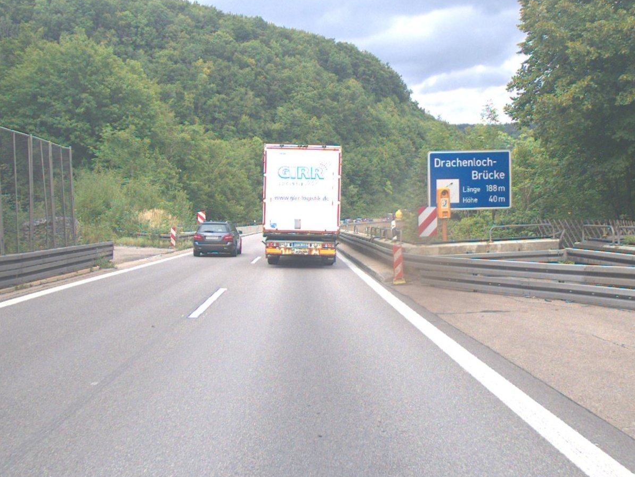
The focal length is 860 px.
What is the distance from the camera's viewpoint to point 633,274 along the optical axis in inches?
575

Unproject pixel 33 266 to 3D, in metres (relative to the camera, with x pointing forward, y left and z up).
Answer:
(20.37, 6.71, -0.63)

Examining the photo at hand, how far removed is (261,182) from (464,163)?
7782 mm

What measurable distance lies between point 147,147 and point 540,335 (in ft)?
221

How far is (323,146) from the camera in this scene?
27.5m

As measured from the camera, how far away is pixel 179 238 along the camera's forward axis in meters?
47.1

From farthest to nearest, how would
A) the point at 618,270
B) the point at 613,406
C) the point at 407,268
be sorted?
the point at 407,268
the point at 618,270
the point at 613,406

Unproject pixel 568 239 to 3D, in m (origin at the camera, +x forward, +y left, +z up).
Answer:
(24.92, -7.28, -0.04)

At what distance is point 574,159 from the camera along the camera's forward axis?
29.8 m

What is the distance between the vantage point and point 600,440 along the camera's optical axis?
239 inches

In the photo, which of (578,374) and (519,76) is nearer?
(578,374)

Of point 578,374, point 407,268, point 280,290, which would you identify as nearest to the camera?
point 578,374

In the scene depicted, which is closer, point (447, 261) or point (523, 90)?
point (447, 261)

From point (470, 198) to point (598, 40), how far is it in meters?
10.5

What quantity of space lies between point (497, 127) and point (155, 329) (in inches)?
1243

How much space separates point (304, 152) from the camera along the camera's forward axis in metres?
27.5

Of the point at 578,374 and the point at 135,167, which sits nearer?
the point at 578,374

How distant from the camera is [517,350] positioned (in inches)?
414

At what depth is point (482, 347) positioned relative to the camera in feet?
34.7

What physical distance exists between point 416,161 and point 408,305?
28818 millimetres

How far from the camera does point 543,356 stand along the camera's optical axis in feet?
32.8

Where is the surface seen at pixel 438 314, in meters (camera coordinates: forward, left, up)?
(14.68, -2.05, -1.23)

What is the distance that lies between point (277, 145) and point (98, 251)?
661 cm
